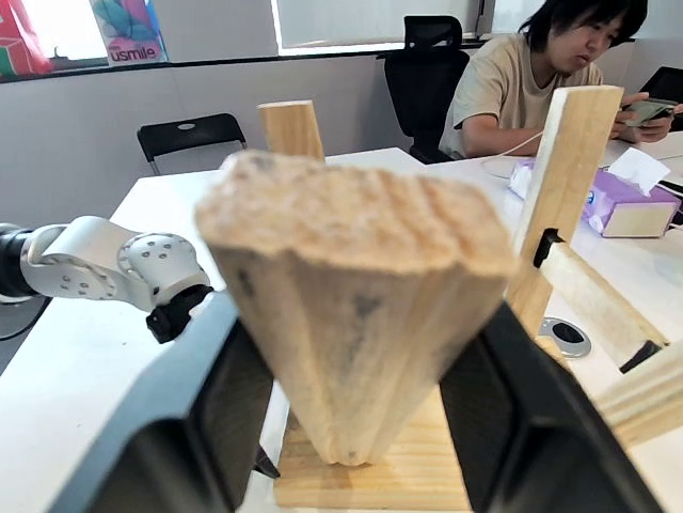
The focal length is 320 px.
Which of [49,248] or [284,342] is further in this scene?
[49,248]

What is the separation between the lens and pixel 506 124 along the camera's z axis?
100.5cm

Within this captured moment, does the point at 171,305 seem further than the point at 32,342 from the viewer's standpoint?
No

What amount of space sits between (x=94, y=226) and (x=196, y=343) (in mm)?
292

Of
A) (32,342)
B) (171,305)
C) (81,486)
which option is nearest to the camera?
(81,486)

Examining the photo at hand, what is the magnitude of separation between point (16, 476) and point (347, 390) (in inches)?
13.45

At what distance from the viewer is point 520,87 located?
96.8 cm

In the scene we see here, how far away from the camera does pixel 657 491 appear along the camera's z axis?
8.67 inches

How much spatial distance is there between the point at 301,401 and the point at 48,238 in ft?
1.031

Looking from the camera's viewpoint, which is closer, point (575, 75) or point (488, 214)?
point (488, 214)

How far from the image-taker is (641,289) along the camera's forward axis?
0.415 m

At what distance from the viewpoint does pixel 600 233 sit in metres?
0.503

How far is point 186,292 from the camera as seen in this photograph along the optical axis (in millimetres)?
270

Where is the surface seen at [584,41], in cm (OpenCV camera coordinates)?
(63.0, -61.1, 84.4)

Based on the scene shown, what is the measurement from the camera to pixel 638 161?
0.515m

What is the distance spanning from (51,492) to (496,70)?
4.042 feet

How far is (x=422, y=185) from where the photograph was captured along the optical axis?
0.212 feet

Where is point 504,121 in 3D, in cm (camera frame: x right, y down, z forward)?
(48.8, -46.6, 100.1)

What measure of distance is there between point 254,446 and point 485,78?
3.773 ft

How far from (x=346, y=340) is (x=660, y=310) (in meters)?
0.492

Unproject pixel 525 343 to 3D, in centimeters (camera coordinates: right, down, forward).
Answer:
(3.5, 1.4, 6.3)

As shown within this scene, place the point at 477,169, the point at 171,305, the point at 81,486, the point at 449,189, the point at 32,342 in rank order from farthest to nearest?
1. the point at 477,169
2. the point at 32,342
3. the point at 171,305
4. the point at 449,189
5. the point at 81,486

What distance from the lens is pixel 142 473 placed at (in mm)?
51
